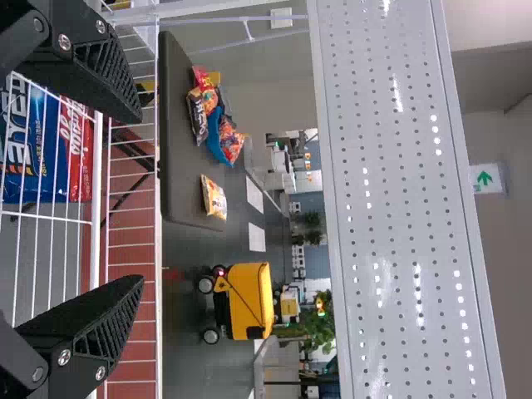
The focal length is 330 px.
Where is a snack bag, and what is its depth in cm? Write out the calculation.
Location: (194, 97)
Endpoints: (192, 89), (203, 140)
Span in the image = √((203 - 192)² + (140 - 89)²) = 52 px
Actual span ≈ 23.1 cm
Depth = focal length · actual span / span in the image = 330 · 23.1 / 52 = 146.6 cm
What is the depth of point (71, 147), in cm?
47.9
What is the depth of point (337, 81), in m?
0.470
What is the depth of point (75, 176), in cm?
48.4
